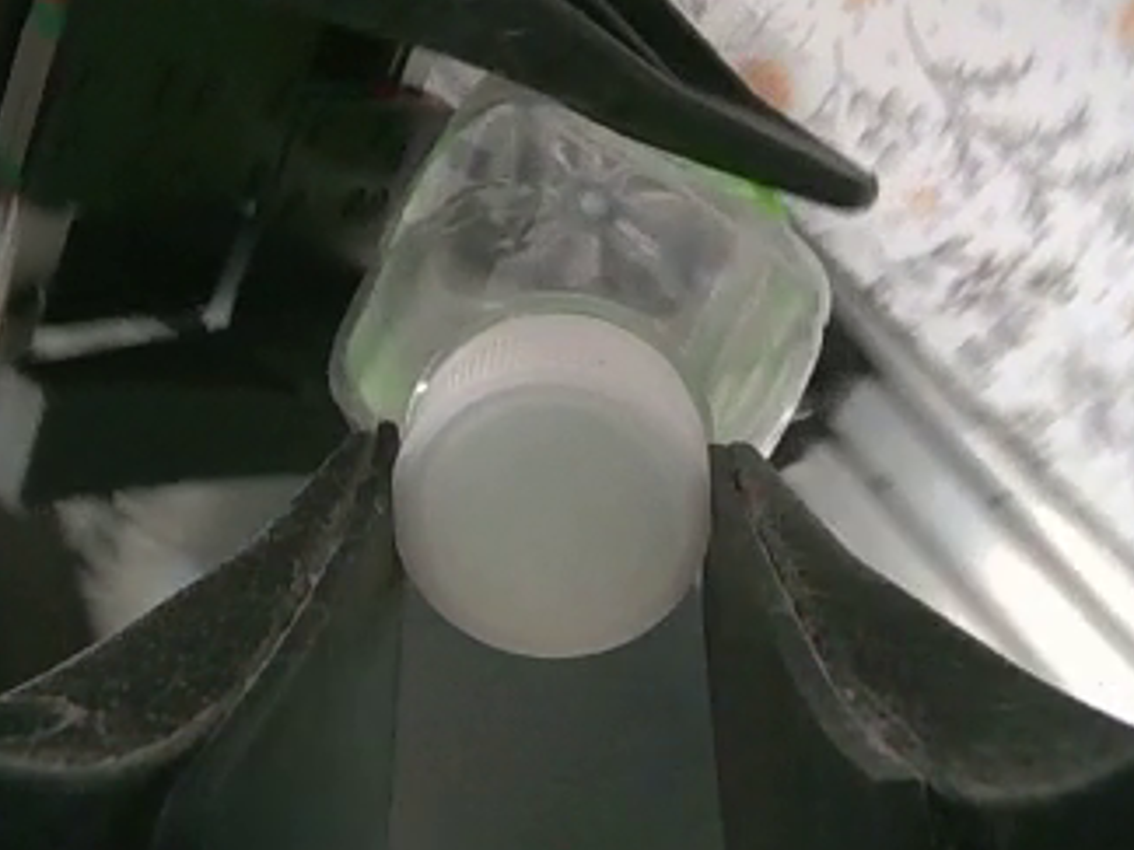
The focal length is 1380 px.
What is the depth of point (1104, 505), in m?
0.432
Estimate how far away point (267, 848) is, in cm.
7.6
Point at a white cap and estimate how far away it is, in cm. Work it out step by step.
Location: (551, 484)
Edges: (551, 316), (551, 655)
Apparent size = 655 - 316 = 339 px
Real size ~ 3.4 cm
Depth = focal length * real size / apparent size = 1380 * 3.4 / 339 = 13.8 cm
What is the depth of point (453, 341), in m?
0.185
